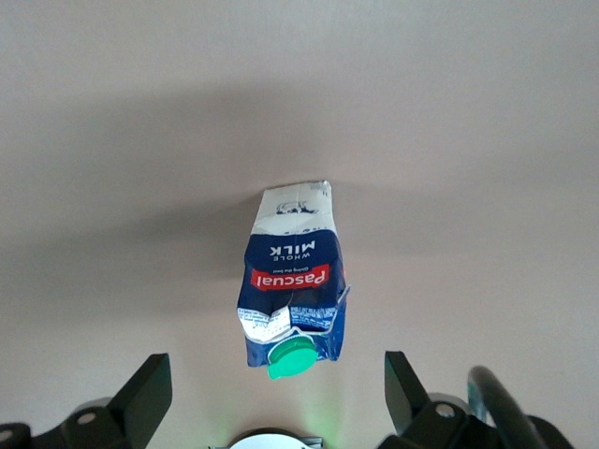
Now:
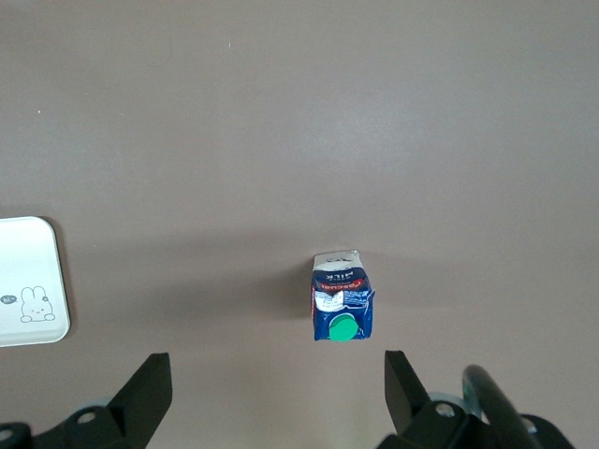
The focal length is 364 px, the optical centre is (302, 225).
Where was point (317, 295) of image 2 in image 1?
[243, 314]
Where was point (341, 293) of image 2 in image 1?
[285, 310]
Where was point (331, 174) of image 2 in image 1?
[284, 52]
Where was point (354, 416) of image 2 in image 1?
[322, 376]
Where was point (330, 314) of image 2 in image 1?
[268, 344]
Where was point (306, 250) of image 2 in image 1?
[249, 181]
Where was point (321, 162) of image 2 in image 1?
[265, 29]
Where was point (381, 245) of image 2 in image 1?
[365, 172]
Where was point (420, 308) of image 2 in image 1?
[415, 257]
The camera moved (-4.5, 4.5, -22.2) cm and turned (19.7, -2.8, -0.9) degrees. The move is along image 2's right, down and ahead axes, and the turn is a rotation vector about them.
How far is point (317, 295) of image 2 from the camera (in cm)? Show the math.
Same point in image 1: (243, 314)
Lens distortion: small
Without the rotation = (243, 314) rotated by (-19.7, 2.8, 0.9) degrees = (251, 463)
Parallax in y = 463 - 295 = 168 px
Pixels from centre = 463 - 225 = 238 px
Depth = (focal length * move down - pixels from centre * move ahead) / parallax = (364 * 4.5 - 238 * (-22.2)) / 168 = (1638 - (-5283.6)) / 168 = 6921.6 / 168 = 41.2 cm
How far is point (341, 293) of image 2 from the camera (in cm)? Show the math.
Same point in image 1: (285, 310)
Lens distortion: small
Without the rotation = (285, 310) rotated by (-19.7, 2.8, 0.9) degrees = (299, 460)
Parallax in y = 460 - 293 = 167 px
Pixels from centre = 460 - 225 = 235 px
Depth = (focal length * move down - pixels from centre * move ahead) / parallax = (364 * 4.5 - 235 * (-22.2)) / 167 = (1638 - (-5217)) / 167 = 6855 / 167 = 41.0 cm
